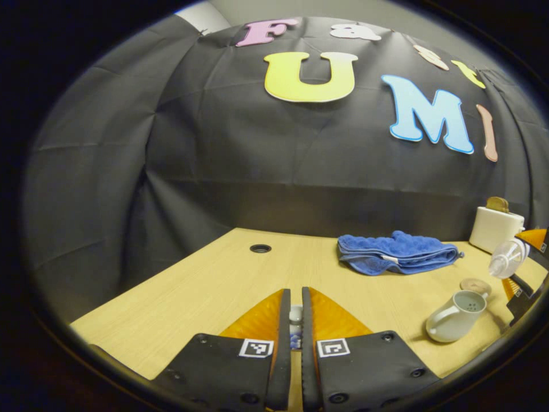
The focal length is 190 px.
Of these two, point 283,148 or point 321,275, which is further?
point 283,148

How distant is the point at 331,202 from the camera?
53.9 centimetres

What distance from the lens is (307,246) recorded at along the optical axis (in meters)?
0.503

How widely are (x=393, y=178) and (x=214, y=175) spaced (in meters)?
0.576

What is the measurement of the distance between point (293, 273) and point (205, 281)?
0.179m

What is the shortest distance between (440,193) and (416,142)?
0.693 ft

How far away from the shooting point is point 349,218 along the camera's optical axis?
53.8 cm

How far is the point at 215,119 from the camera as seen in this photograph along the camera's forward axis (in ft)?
1.760

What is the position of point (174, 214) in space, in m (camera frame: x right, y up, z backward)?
(-0.377, -0.035, -0.611)

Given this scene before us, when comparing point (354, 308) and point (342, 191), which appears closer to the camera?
point (354, 308)

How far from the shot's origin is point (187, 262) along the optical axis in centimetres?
36.2

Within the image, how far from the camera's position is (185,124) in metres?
0.553

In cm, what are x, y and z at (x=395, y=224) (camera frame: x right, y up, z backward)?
(38.9, -6.5, -49.6)

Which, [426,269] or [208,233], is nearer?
[426,269]

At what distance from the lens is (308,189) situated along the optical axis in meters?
0.544

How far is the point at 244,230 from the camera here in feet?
2.085

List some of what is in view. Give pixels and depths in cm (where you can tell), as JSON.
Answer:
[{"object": "folded blue towel", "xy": [397, 254], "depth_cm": 34.1}, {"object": "pale teapot", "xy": [457, 316]}, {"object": "white box", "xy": [496, 228]}, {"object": "coaster", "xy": [476, 285]}, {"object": "teapot lid", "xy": [295, 313]}, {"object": "bottle", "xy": [506, 258]}]

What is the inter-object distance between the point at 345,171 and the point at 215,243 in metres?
0.450
